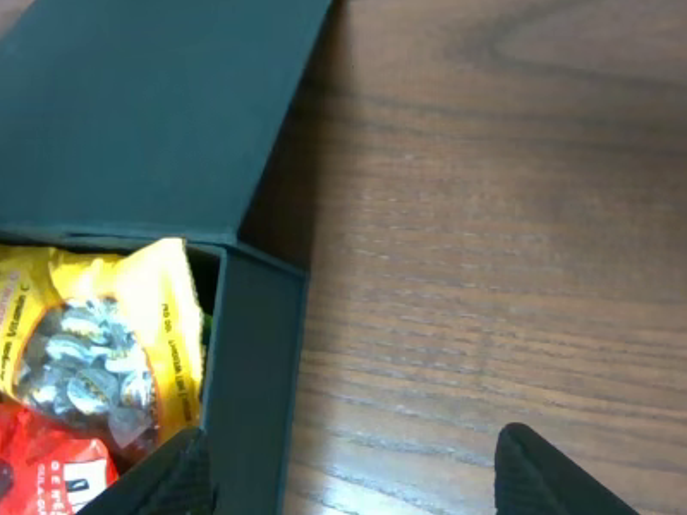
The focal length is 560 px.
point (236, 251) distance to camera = 20.5 centimetres
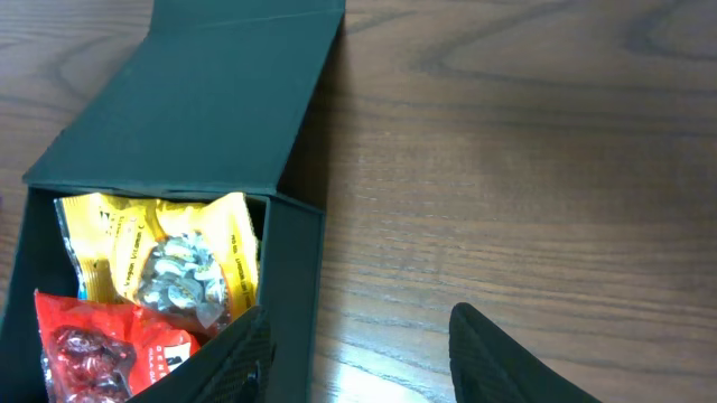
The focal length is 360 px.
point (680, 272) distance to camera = 21.2 centimetres
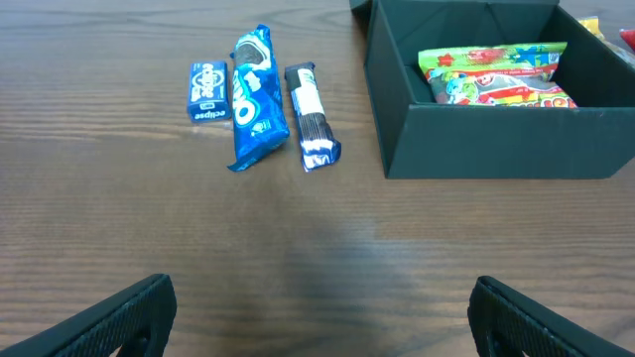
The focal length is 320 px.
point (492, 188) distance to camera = 27.8 centimetres
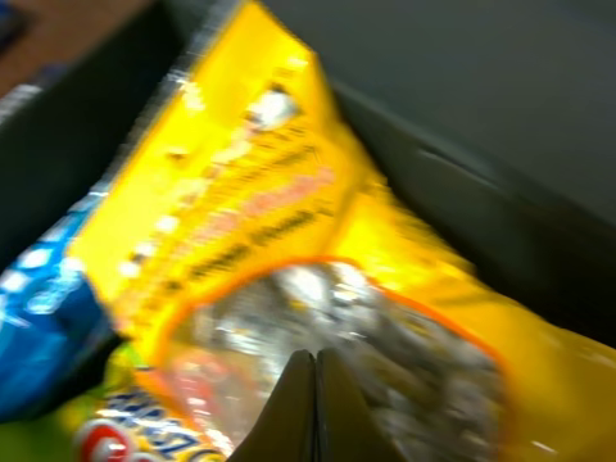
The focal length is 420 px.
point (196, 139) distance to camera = 12.8 centimetres
